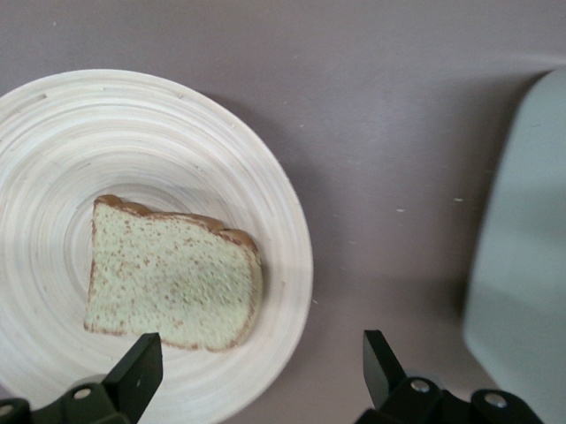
Give me the range from the camera to the point at [156, 395]. In inches, please.
Answer:
The camera is 11.9 inches from the point at [156, 395].
Locate the plate and estimate the distance from the camera (inches). If something is missing from the image, reply absent.
Answer:
[256, 230], 10.7 inches
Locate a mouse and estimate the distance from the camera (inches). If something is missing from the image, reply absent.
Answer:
absent
